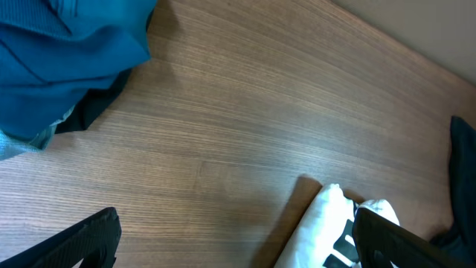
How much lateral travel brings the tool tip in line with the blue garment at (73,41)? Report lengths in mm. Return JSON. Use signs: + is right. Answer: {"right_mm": -110}
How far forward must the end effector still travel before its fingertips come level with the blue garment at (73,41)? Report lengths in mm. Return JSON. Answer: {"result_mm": 100}
